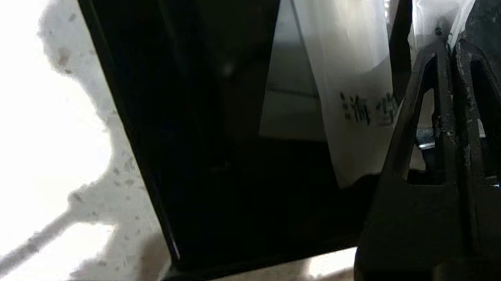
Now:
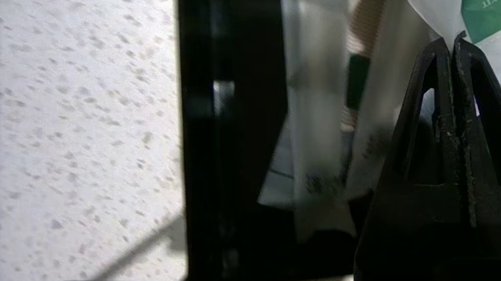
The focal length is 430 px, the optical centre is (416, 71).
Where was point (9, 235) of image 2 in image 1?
out of view
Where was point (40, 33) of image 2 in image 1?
out of view
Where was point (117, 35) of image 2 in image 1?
out of view
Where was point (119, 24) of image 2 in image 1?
out of view
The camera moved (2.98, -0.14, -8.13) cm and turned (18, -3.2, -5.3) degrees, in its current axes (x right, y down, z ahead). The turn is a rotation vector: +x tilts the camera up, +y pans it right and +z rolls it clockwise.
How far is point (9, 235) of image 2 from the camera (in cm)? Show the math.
Match in image 1: out of view, so can't triangulate
Estimated depth ≈ 21.5 cm
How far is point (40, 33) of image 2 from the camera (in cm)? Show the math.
Match in image 1: out of view, so can't triangulate
Estimated depth ≈ 22.2 cm
